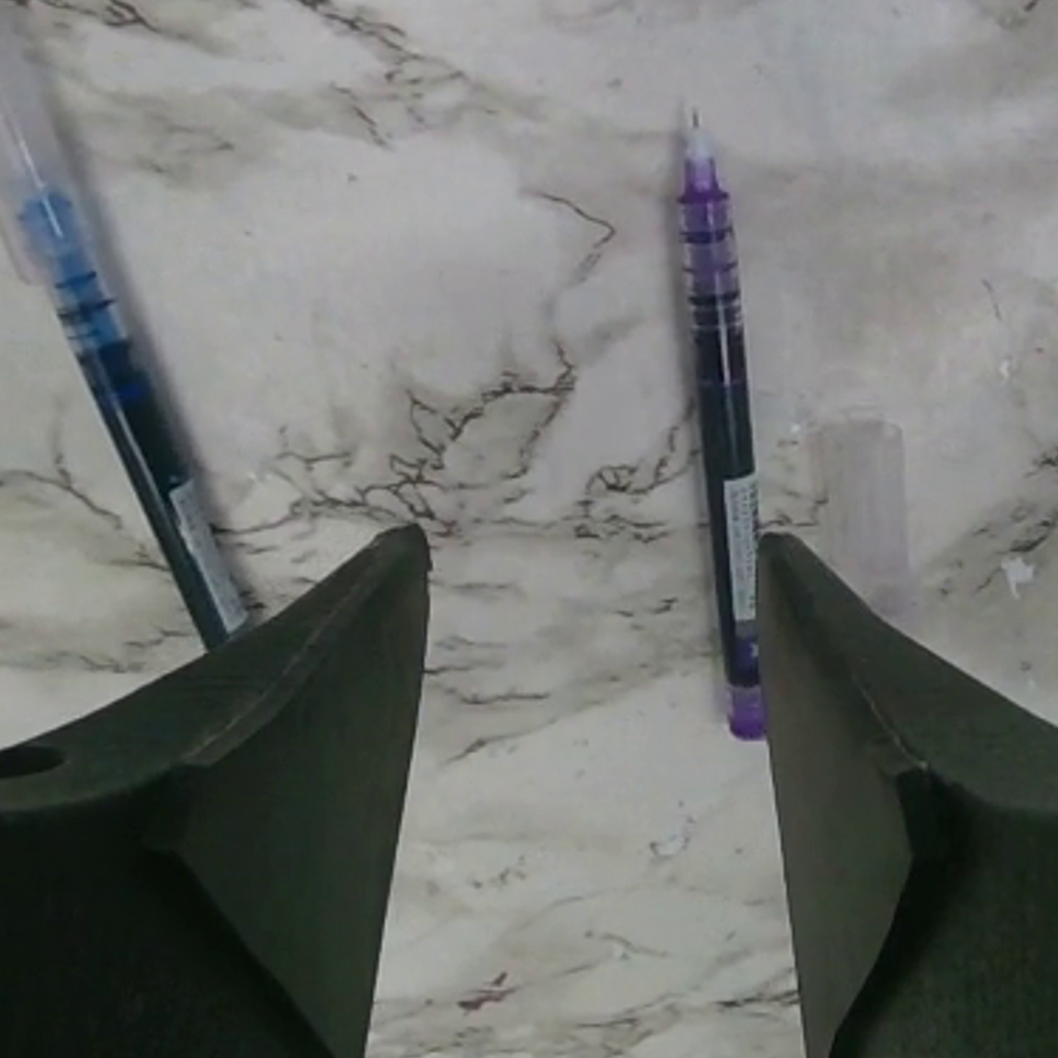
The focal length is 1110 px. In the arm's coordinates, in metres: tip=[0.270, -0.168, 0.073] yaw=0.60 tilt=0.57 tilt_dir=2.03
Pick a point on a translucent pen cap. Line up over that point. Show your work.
Translucent pen cap: at (855, 445)
Where the gripper would land: (577, 417)
Offset right in the picture ≈ 0.052 m
Offset up in the picture ≈ -0.006 m
Picture right, in the arm's axes = (cos(yaw), sin(yaw)) = (cos(0.60), sin(0.60)) = (0.825, 0.565)
Picture up, in the arm's axes = (-sin(yaw), cos(yaw)) = (-0.565, 0.825)
Move = offset right × picture right + offset up × picture up = 0.052 × (0.825, 0.565) + (-0.006) × (-0.565, 0.825) = (0.046, 0.024) m
Target = tip + move = (0.270, -0.168) + (0.046, 0.024) = (0.316, -0.144) m
Distance to move = √(0.046² + 0.024²) = 0.052 m
Lined up before moving (within 0.02 m)? 0.052 ≥ 0.02, so no
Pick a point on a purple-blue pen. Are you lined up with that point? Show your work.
Purple-blue pen: at (705, 216)
Where the gripper would land: (577, 417)
Offset right in the picture ≈ 0.022 m
Offset up in the picture ≈ 0.038 m
Picture right, in the arm's axes = (cos(yaw), sin(yaw)) = (cos(0.60), sin(0.60)) = (0.825, 0.565)
Picture up, in the arm's axes = (-sin(yaw), cos(yaw)) = (-0.565, 0.825)
Move = offset right × picture right + offset up × picture up = 0.022 × (0.825, 0.565) + 0.038 × (-0.565, 0.825) = (-0.003, 0.044) m
Target = tip + move = (0.270, -0.168) + (-0.003, 0.044) = (0.267, -0.124) m
Distance to move = √((-0.003)² + 0.044²) = 0.044 m
Lined up (within 0.02 m)? 0.044 ≥ 0.02, so no
